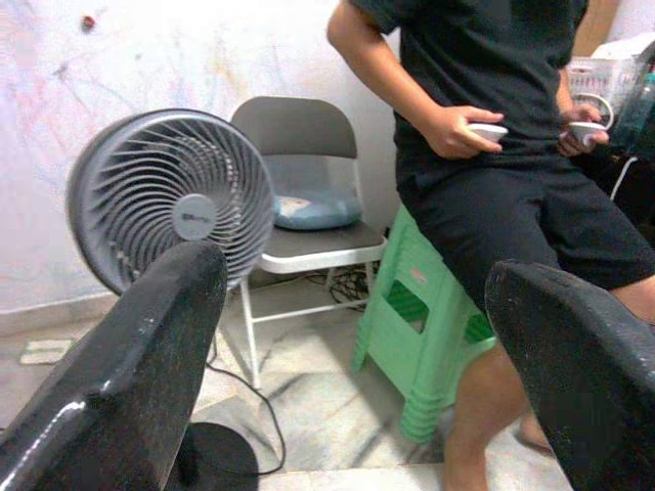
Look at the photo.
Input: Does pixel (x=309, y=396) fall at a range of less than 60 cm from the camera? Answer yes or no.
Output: no
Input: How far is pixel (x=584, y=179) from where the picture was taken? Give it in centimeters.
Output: 92.0 cm
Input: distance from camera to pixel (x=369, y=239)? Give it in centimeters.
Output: 115.5 cm
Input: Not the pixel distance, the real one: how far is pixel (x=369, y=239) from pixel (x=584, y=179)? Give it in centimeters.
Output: 53.1 cm
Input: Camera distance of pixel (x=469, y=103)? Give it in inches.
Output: 31.3 in
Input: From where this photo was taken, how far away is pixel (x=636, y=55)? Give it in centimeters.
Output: 120.4 cm
